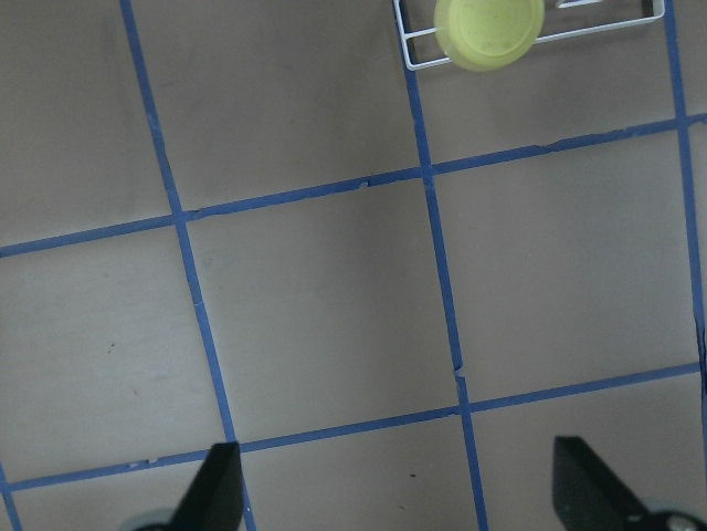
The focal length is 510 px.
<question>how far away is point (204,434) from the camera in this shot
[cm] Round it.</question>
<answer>52 cm</answer>
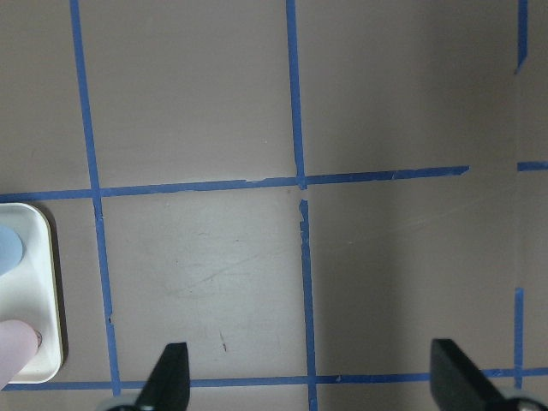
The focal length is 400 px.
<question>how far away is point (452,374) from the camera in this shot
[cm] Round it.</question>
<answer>13 cm</answer>
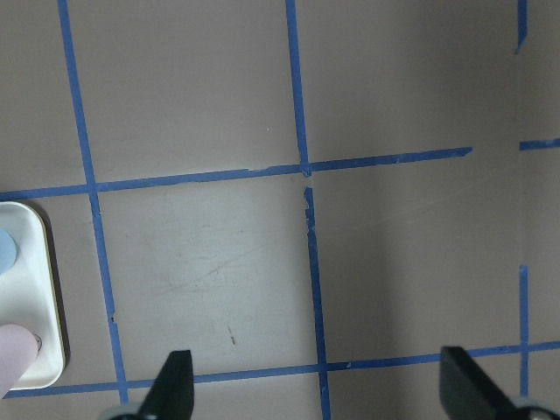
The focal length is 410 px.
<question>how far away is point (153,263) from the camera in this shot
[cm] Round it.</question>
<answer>47 cm</answer>
